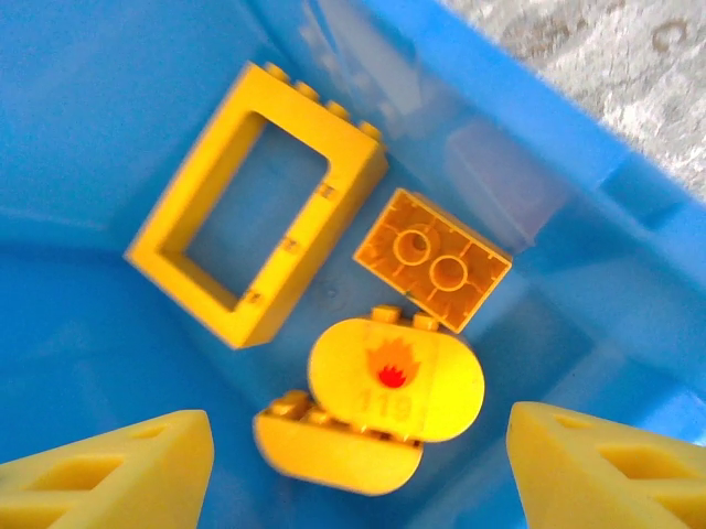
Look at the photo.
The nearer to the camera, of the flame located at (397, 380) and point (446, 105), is point (446, 105).
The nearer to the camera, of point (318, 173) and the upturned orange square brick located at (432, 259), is the upturned orange square brick located at (432, 259).
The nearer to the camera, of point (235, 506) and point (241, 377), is point (235, 506).
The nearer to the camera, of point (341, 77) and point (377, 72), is point (377, 72).
